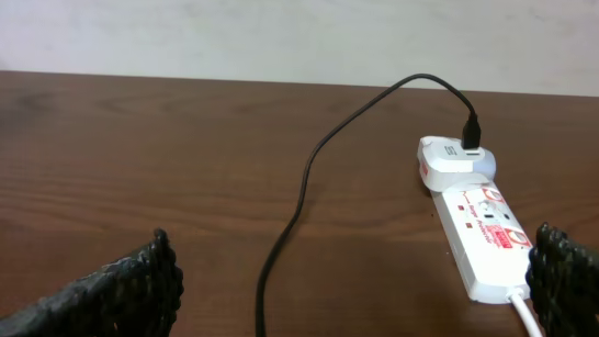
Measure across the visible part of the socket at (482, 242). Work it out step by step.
Physical size ~ 6.1 cm
Edge pixels: (453, 253), (521, 228)
Apparent size = sqrt((521 - 453)**2 + (253 - 228)**2) = 72 px
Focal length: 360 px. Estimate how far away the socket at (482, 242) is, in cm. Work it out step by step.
Distance = focal length * physical size / apparent size = 360 * 6.1 / 72 = 30.5 cm
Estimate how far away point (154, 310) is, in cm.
8.5
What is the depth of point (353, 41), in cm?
57.8
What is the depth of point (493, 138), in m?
0.481
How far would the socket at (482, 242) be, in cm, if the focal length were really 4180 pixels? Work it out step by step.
Distance = focal length * physical size / apparent size = 4180 * 6.1 / 72 = 354.1 cm
